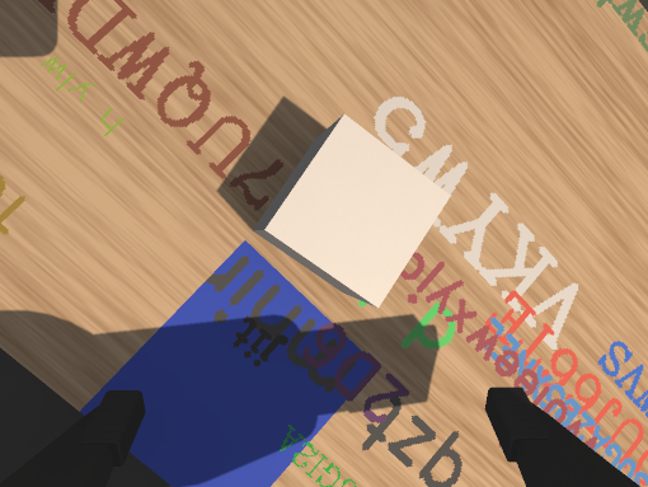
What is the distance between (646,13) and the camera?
0.17m

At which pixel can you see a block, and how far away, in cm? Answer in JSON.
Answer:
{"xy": [352, 211], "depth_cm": 11.6}

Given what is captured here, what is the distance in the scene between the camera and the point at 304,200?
114 millimetres

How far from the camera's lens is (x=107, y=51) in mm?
134

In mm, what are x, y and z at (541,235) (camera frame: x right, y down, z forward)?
(69, -2, 163)

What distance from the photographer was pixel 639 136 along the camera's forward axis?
6.72 inches

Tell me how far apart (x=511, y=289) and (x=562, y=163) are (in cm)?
4.4

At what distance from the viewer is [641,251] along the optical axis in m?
0.17

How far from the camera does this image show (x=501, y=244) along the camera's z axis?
16.0cm

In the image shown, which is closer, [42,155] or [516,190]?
[42,155]

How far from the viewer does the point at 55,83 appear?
0.13m

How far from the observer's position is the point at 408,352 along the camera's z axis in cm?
15.4

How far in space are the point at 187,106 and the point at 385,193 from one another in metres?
0.06

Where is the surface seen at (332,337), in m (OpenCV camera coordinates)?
(0.002, 0.027, 0.149)

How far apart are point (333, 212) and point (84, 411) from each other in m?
0.08

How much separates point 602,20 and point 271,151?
0.385 ft
